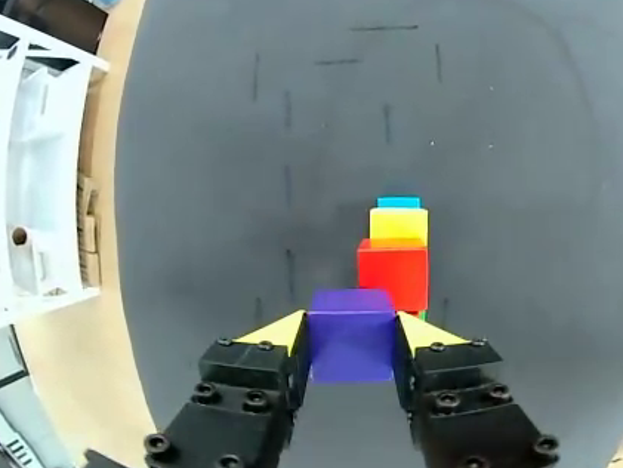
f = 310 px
the red cubes at (x=392, y=273) camera depth: 0.131 m
the surface at (x=318, y=436) camera depth: 0.285 m
the purple cube at (x=351, y=336) camera depth: 0.107 m
the surface at (x=438, y=14) camera depth: 0.209 m
the surface at (x=546, y=256) camera depth: 0.213 m
the surface at (x=398, y=280) camera depth: 0.130 m
the surface at (x=258, y=347) z-depth: 0.086 m
viewer distance to the surface at (x=160, y=279): 0.302 m
